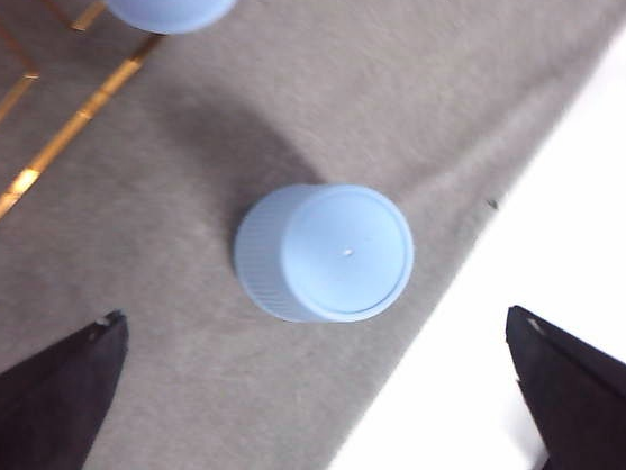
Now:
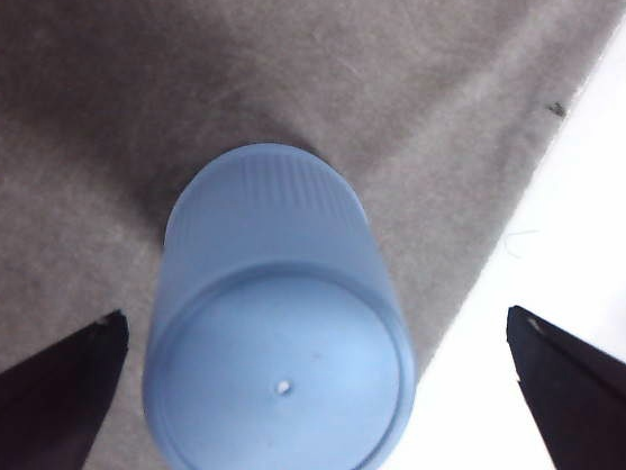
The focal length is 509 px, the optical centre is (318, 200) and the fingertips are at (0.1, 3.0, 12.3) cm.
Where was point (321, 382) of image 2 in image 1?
[367, 252]
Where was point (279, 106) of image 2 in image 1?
[321, 167]
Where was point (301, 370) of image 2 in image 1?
[357, 244]
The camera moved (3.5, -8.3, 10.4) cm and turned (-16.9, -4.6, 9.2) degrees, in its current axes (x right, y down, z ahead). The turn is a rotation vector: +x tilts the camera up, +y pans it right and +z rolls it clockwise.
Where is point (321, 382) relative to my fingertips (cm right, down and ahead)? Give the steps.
In image 1: (367, 252)
Lens distortion: small
With the camera's turn undone = (367, 252) rotated by (16.9, 4.6, -9.2) degrees = (406, 89)
Disparity in y = 89 - 382 = -293 px
Pixels from centre = 89 - 200 = -111 px
Depth = (focal length × move down - pixels from centre × move ahead) / disparity = (509 × (-8.3) - (-111) × 10.4) / (-293) = (-4224.7 - (-1154.4)) / (-293) = -3070.3 / (-293) = 10.5 cm
Right of the camera = (x - centre x) × depth / focal length = (321 - 318) × 10.5 / 509 = 0.1 cm
Down from the camera = (y - centre y) × depth / focal length = (382 - 200) × 10.5 / 509 = 3.8 cm
From the fingertips = (right, down, depth) - fingertips = (0.1, 3.8, 10.5) - (0.1, 3.0, 12.3) = (0.0, 0.8, -1.8) cm
Would the fingertips close on that exact spot? yes
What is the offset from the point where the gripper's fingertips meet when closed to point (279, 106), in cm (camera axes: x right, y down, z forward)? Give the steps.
In image 1: (321, 167)
Lens distortion: small
With the camera's turn undone = (321, 167) rotated by (16.9, 4.6, -9.2) degrees = (345, 5)
Disparity in y = 5 - 106 = -101 px
Pixels from centre = 5 - 200 = -195 px
Depth = (focal length × move down - pixels from centre × move ahead) / disparity = (509 × (-8.3) - (-195) × 10.4) / (-101) = (-4224.7 - (-2028)) / (-101) = -2196.7 / (-101) = 21.7 cm
Right of the camera = (x - centre x) × depth / focal length = (279 - 318) × 21.7 / 509 = -1.7 cm
Down from the camera = (y - centre y) × depth / focal length = (106 - 200) × 21.7 / 509 = -4.0 cm
From the fingertips = (right, down, depth) - fingertips = (-1.7, -4.0, 21.7) - (0.1, 3.0, 12.3) = (-1.8, -7.0, 9.4) cm
Would the fingertips close on that exact spot? no
